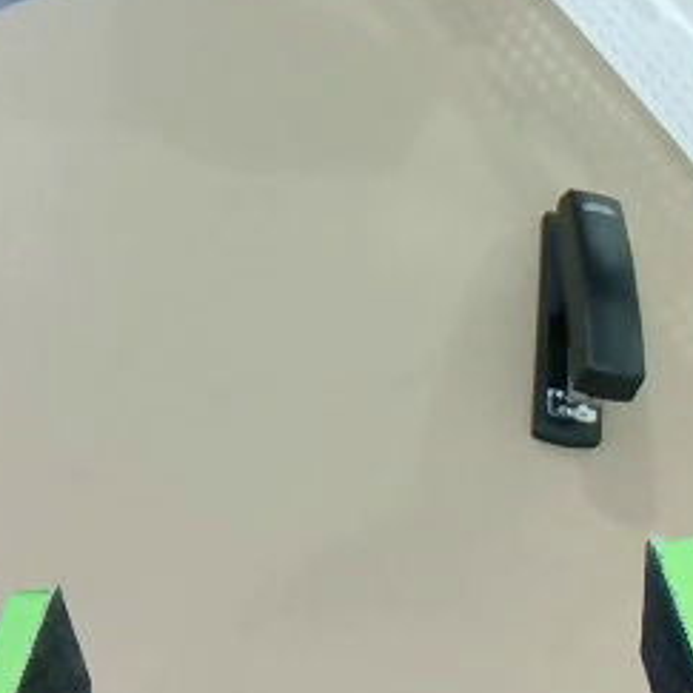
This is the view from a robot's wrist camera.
> Can you estimate how long the black stapler seen at (591, 317) is? Round it.
about 5 inches
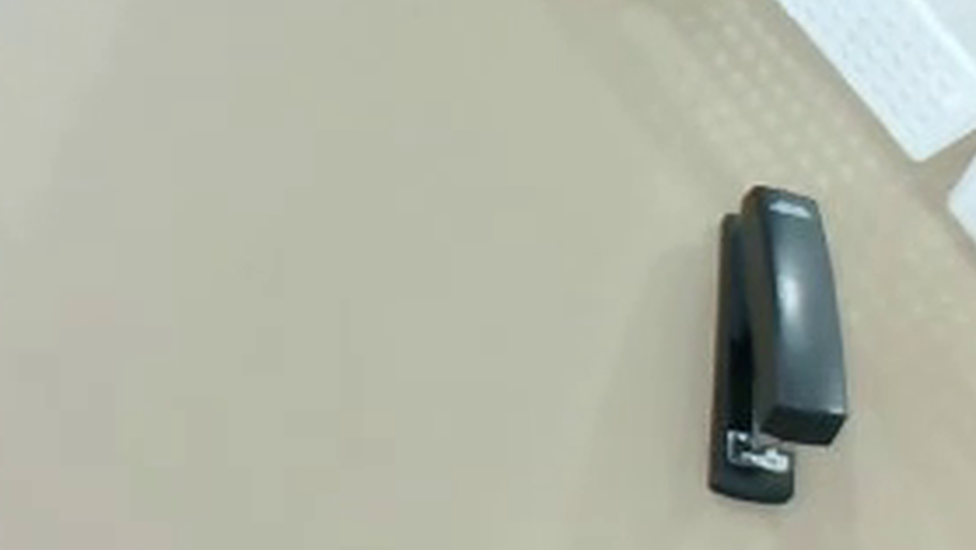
> Can you estimate how long the stapler seen at (781, 341) is? Round it.
about 5 inches
